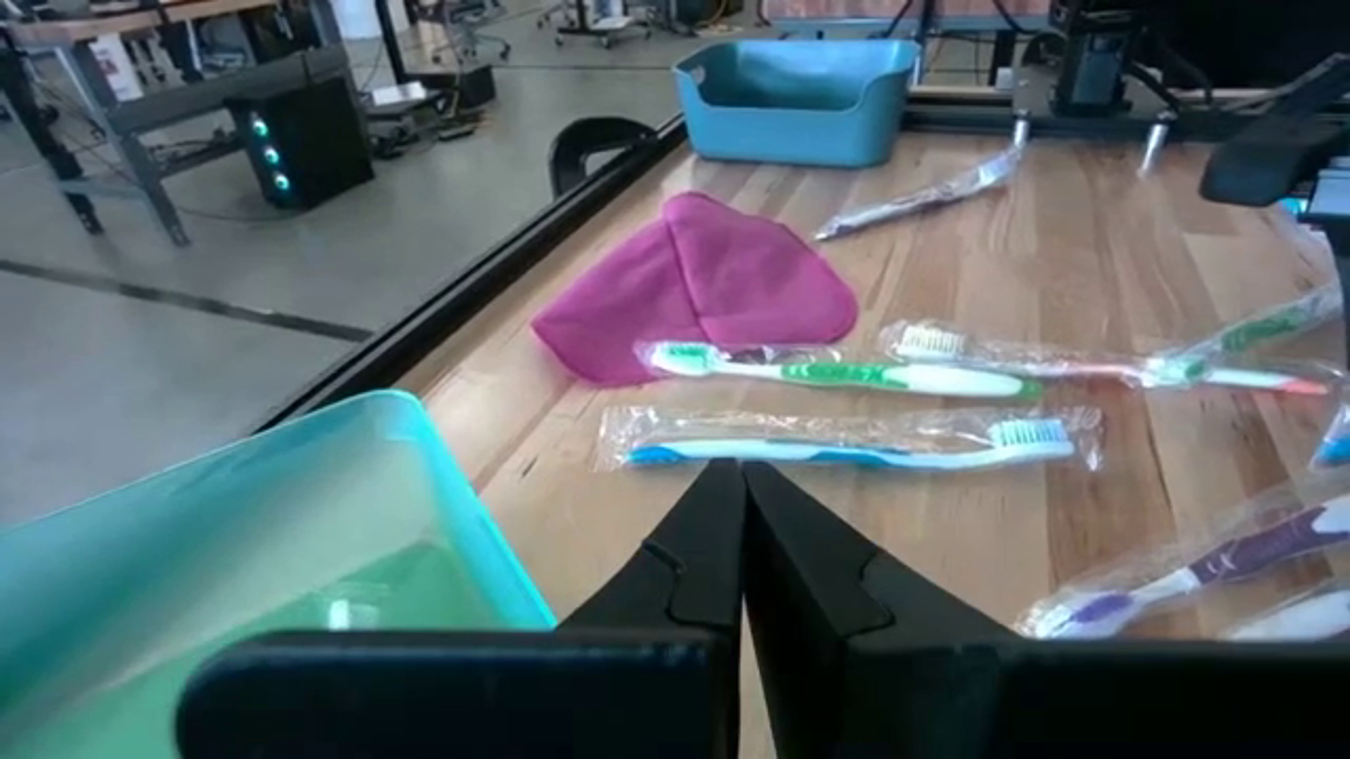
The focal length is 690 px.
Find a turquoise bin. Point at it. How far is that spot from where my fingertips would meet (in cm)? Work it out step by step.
Where the fingertips would meet: at (742, 504), depth: about 11.0 cm
Turquoise bin: at (827, 95), depth: about 67.2 cm
Forward = object depth - fingertip depth = 67.2 - 11.0 = 56.2 cm
Right of the fingertips: about 13.7 cm
Down from the fingertips: about -30.5 cm
Distance = sqrt(forward^2 + right^2 + down^2) = sqrt(56.2^2 + 13.7^2 + (-30.5)^2) = 65.4 cm
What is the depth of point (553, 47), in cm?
575.3
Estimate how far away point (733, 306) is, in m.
0.404
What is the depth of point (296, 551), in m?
0.254
